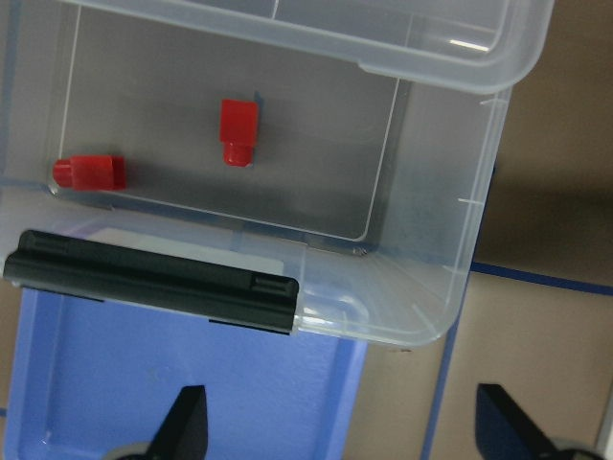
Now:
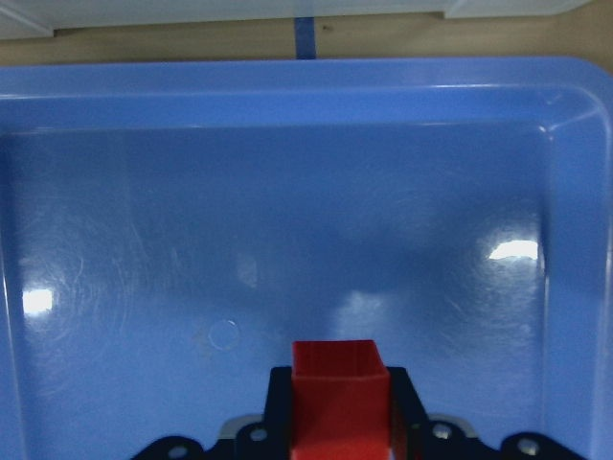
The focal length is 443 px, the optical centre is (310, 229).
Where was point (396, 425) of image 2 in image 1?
on the gripper
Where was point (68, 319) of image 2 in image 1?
[86, 346]
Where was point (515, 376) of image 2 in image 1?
[304, 427]
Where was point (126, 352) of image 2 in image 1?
[111, 369]
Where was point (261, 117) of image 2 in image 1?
hidden
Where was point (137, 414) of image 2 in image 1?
[108, 401]
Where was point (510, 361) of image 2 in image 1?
[302, 419]
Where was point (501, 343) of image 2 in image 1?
[300, 410]
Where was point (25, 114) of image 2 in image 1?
hidden
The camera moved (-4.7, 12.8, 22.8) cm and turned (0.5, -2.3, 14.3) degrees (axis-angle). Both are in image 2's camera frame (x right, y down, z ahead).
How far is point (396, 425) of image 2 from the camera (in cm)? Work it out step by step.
Same point in image 1: it moves with the camera, so can't triangulate
Estimated depth ≈ 13.8 cm
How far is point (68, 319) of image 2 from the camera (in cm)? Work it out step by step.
Same point in image 1: (86, 346)
Lens distortion: small
Corrected for the turn = (86, 346) rotated by (-0.5, 2.3, -14.3) degrees = (143, 397)
Parallax in y = 397 − 319 = 78 px
Pixels from centre = 397 − 229 = 168 px
Depth = (focal length × move down − pixels from centre × move ahead) / parallax = (443 × 12.8 − 168 × 22.8) / 78 = (5670.4 − 3830.4) / 78 = 1840 / 78 = 23.6 cm
